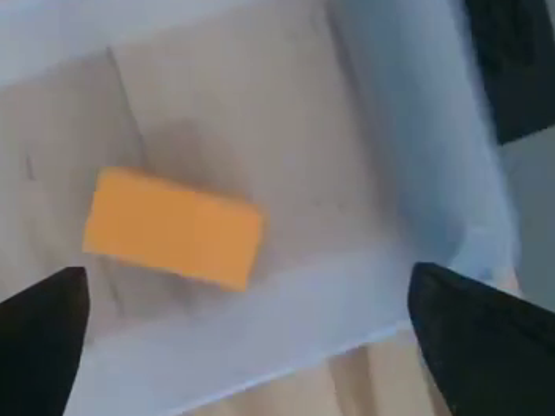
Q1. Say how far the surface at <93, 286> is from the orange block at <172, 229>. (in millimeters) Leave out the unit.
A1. 51

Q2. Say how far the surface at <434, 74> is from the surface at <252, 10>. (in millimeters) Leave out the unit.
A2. 78

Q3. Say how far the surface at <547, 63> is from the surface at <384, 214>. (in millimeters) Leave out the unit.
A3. 429

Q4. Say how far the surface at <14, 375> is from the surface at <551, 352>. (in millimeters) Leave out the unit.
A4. 75

